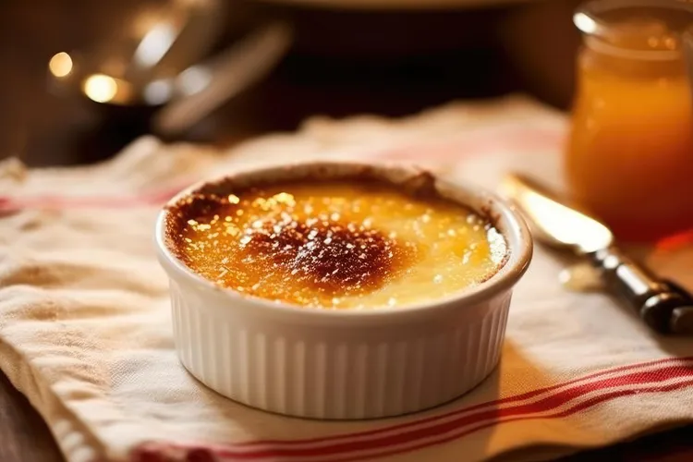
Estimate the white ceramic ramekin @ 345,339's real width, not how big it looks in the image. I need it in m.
0.09
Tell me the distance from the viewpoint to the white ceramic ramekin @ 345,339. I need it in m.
0.35
